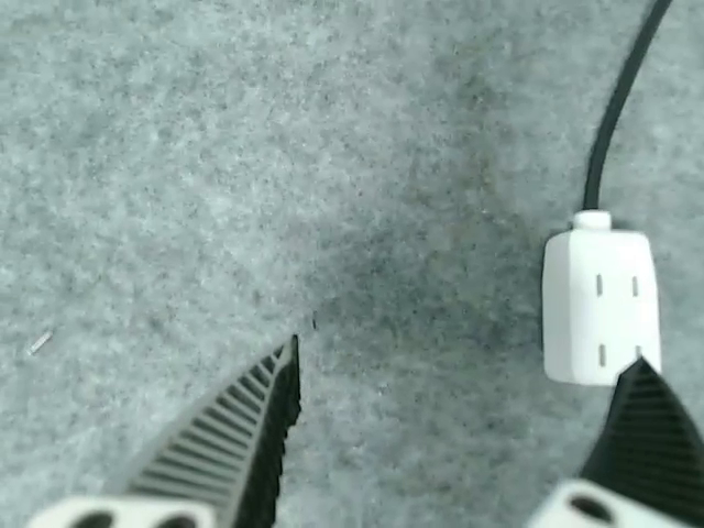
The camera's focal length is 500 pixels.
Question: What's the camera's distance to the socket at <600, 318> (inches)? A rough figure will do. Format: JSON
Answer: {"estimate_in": 6}

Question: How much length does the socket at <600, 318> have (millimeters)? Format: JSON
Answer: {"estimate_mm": 58}

